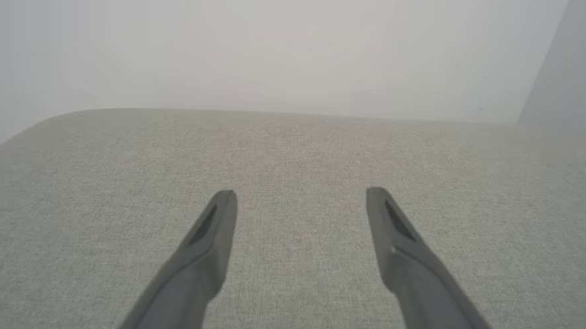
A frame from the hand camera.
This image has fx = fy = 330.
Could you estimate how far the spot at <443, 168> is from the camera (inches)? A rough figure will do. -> 14 inches.
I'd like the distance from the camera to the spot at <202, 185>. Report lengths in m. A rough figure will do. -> 0.33 metres.
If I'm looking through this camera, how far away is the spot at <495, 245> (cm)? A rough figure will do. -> 27 centimetres.
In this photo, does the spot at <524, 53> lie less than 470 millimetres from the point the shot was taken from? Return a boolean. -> False
